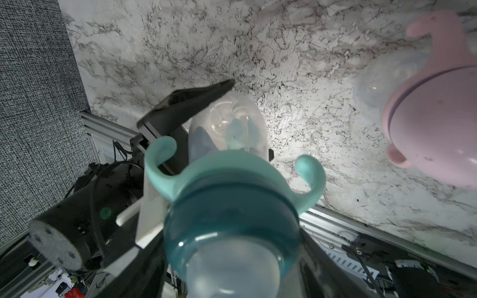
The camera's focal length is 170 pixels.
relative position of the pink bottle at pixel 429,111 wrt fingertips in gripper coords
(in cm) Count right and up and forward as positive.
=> +12.8, +5.7, +4.5
